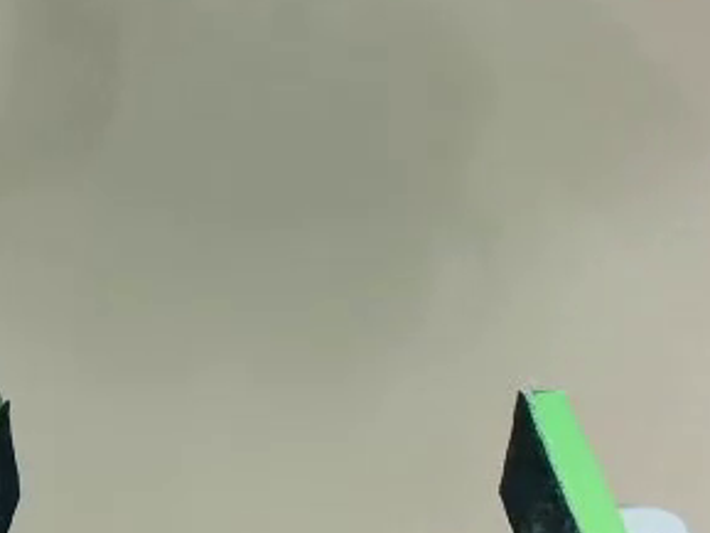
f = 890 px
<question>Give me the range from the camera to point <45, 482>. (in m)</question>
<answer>Point <45, 482> sits about 0.349 m away.</answer>
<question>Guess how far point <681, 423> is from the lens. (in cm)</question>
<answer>Point <681, 423> sits about 40.4 cm away.</answer>
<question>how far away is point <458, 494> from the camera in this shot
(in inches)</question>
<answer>About 14.9 in.</answer>
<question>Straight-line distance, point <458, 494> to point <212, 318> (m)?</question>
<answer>Roughly 0.132 m in a straight line.</answer>
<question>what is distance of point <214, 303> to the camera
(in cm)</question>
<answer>Somewhere near 38.4 cm.</answer>
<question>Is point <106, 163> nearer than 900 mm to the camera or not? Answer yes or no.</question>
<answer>yes</answer>
